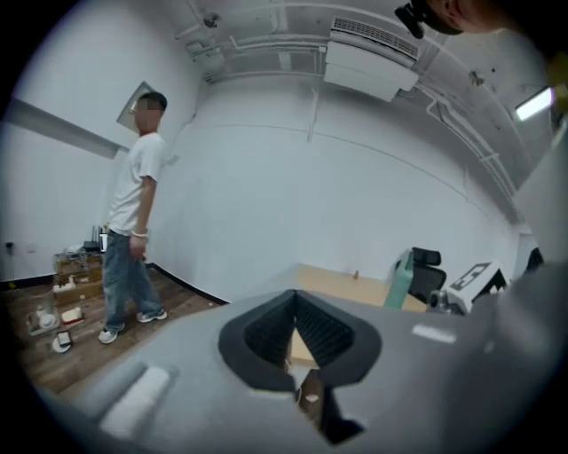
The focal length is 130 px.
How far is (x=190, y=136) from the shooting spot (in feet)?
4.801

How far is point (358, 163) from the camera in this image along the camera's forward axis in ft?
4.272

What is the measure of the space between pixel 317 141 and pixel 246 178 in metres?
0.891

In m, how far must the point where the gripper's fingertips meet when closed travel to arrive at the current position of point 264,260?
1.313

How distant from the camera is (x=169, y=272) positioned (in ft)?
4.652

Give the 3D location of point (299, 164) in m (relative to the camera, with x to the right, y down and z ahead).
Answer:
(0.116, -0.632, 1.351)

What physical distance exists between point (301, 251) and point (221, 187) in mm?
1132

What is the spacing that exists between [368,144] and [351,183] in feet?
1.875

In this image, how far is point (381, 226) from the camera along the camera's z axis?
4.174 ft

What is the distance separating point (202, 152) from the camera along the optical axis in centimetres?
143.8

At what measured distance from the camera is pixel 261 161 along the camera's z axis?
138.1cm

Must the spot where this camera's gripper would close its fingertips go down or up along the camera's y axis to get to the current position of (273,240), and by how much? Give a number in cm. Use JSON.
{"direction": "down", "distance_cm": 12.0}

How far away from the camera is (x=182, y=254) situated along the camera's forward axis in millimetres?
1413

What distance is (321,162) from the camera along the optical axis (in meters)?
1.334

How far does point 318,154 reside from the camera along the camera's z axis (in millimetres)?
1338

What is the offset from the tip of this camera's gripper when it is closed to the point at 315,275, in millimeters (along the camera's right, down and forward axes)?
(231, 405, 1023)

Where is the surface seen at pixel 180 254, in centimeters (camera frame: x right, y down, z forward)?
(-137.2, 39.6, 141.4)

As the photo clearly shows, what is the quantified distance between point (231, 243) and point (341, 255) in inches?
46.11

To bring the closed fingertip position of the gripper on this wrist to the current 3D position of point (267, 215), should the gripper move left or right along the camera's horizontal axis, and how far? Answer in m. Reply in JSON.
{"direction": "left", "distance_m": 0.223}

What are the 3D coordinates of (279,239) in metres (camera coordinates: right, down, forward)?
(-0.095, 0.163, 1.352)

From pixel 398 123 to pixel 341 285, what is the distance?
2.168 m

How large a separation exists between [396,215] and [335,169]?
85.9cm
